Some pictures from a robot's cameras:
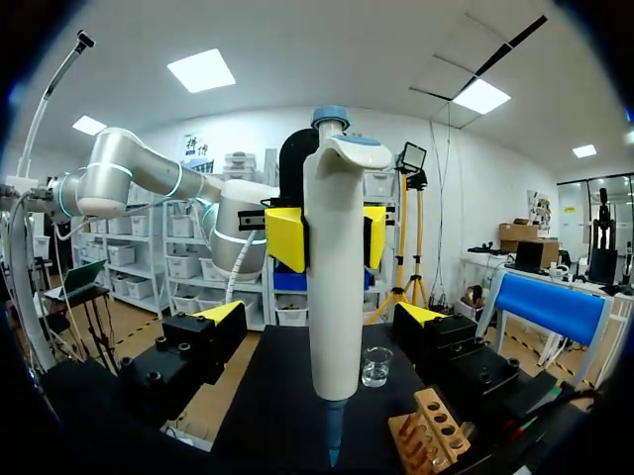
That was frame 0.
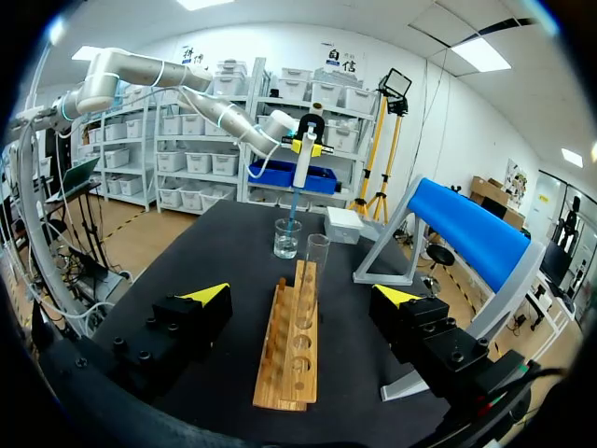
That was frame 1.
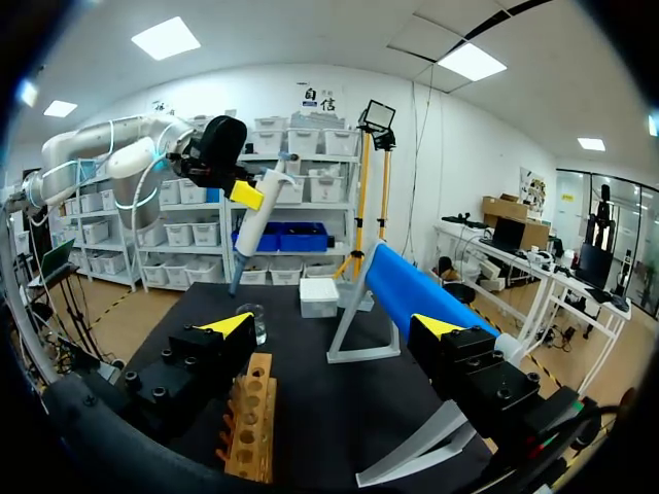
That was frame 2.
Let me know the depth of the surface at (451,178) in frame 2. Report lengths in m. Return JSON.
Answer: {"value_m": 2.54}
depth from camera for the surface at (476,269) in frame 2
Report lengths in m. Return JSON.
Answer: {"value_m": 2.32}
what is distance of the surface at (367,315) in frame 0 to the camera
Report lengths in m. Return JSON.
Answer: {"value_m": 1.89}
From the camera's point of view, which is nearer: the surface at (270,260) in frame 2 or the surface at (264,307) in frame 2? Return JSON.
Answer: {"value": "surface at (264,307) in frame 2"}
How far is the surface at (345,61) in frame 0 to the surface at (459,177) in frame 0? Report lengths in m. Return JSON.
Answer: {"value_m": 2.12}
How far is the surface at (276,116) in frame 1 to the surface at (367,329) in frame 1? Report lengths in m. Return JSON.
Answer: {"value_m": 0.65}
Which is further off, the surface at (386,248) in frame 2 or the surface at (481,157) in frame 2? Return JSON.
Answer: {"value": "surface at (481,157) in frame 2"}
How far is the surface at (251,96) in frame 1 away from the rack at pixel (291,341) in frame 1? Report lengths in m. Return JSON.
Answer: {"value_m": 1.92}
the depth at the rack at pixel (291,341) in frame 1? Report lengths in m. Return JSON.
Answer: {"value_m": 0.19}
